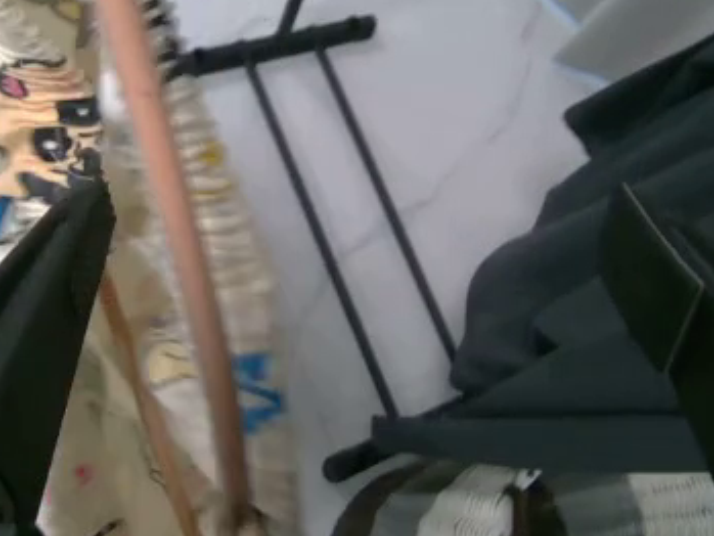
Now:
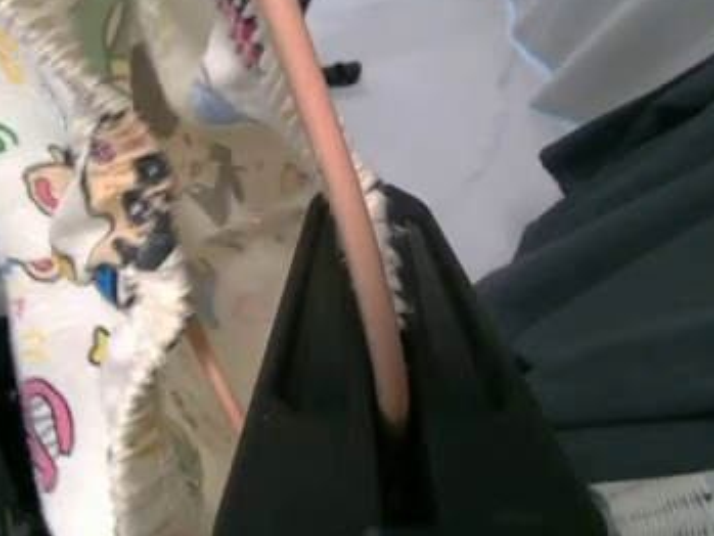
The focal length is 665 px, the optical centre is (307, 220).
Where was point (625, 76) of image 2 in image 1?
[655, 29]
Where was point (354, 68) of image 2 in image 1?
[369, 22]
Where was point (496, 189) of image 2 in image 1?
[516, 148]
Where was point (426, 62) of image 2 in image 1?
[444, 15]
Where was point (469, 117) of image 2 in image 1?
[489, 73]
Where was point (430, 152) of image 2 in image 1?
[448, 110]
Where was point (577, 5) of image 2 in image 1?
out of view
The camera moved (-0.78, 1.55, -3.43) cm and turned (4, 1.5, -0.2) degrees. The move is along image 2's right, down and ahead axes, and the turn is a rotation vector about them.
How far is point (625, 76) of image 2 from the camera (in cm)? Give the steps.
Same point in image 1: (655, 29)
Lens distortion: small
Without the rotation = (655, 29) rotated by (-4, -1.5, 0.2) degrees = (628, 82)
Parallax in y = 82 - 76 = 6 px, too small to triangulate
Depth ≈ 130.8 cm
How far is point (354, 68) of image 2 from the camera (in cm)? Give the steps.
Same point in image 1: (369, 22)
Lens distortion: small
Without the rotation = (369, 22) rotated by (-4, -1.5, 0.2) degrees = (351, 72)
Parallax in y = 72 - 68 = 4 px, too small to triangulate
Depth ≈ 133.8 cm
